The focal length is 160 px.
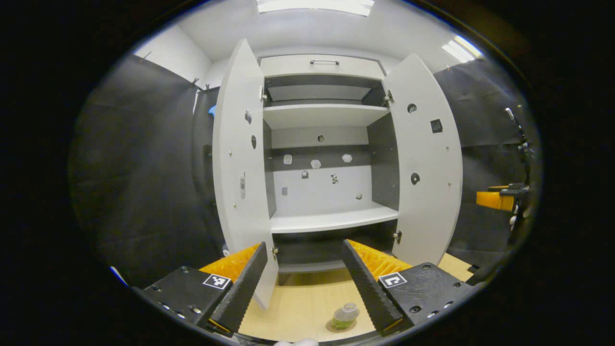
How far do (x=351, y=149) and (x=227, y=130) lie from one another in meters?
0.616

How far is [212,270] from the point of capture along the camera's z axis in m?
0.075

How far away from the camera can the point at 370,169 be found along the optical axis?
0.732 metres

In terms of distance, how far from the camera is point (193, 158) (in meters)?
0.813

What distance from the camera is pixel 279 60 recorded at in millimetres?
420

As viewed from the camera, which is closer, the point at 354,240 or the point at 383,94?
the point at 383,94

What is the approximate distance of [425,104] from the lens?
27.4cm

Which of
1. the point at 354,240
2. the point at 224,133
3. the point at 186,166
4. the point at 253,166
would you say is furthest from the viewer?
the point at 186,166

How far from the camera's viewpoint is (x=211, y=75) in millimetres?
830

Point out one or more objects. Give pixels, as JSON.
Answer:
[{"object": "small clear bottle", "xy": [344, 315]}]

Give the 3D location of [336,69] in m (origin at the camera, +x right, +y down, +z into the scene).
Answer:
(0.110, -0.441, 0.430)

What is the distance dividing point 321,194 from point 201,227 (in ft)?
2.763

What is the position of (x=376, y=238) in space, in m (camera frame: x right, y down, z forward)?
(0.339, 0.343, 0.628)

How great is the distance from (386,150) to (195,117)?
1.192 meters

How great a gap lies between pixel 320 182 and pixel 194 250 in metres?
0.942

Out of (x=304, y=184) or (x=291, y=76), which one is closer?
(x=291, y=76)

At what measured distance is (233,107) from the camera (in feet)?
0.751

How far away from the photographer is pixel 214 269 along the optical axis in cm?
7.8
